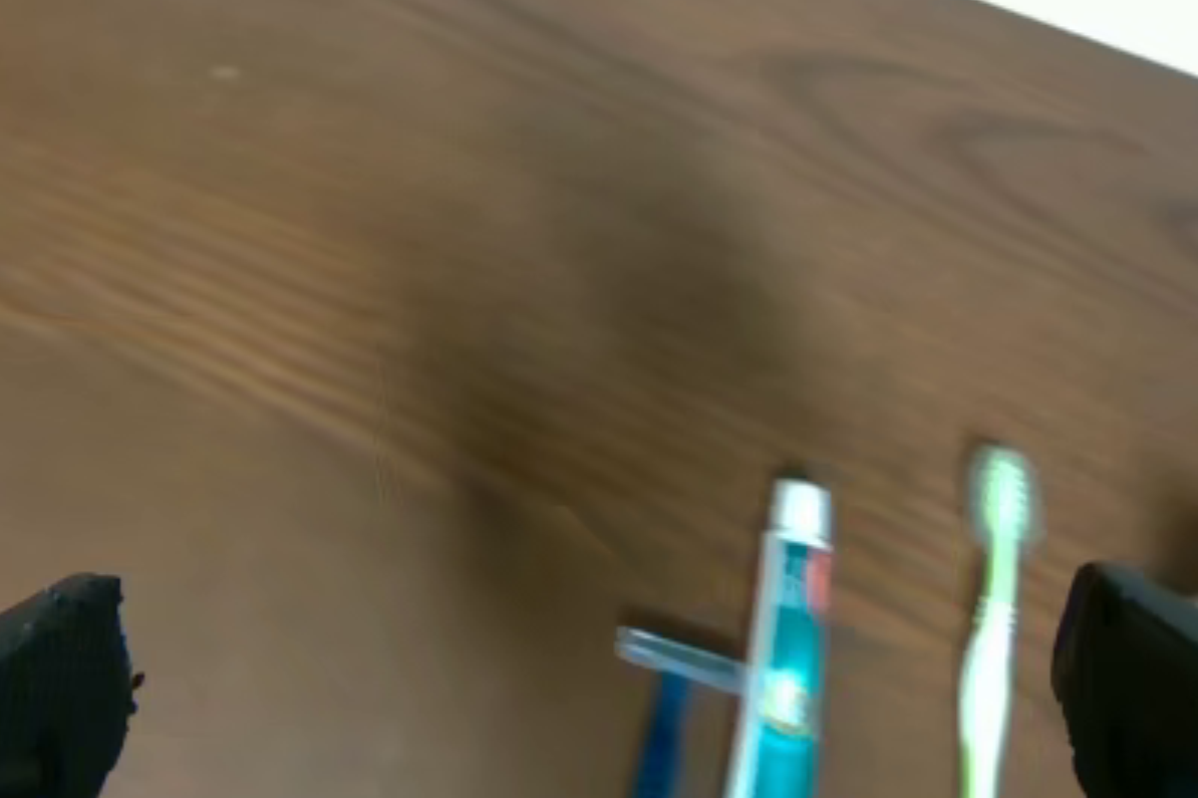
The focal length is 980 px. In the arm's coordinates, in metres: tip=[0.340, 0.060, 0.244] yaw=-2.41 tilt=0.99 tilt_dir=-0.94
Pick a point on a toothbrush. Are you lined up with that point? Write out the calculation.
Toothbrush: at (1003, 483)
Where the gripper would land, going straight down: (447, 776)
Error right in the image ≈ 0.199 m
Error up in the image ≈ 0.099 m
Image right, in the arm's axes = (cos(yaw), sin(yaw)) = (cos(-2.41), sin(-2.41)) = (-0.744, -0.668)
Image up, in the arm's axes = (-sin(yaw), cos(yaw)) = (0.668, -0.744)
Move = error right * image right + error up * image up = 0.199 * (-0.744, -0.668) + 0.099 * (0.668, -0.744) = (-0.082, -0.207) m
Target = tip + move = (0.340, 0.060) + (-0.082, -0.207) = (0.258, -0.147) m
Length of the move = sqrt((-0.082)^2 + (-0.207)^2) = 0.223 m
Lined up (within 0.02 m)? 0.223 >= 0.02, so no
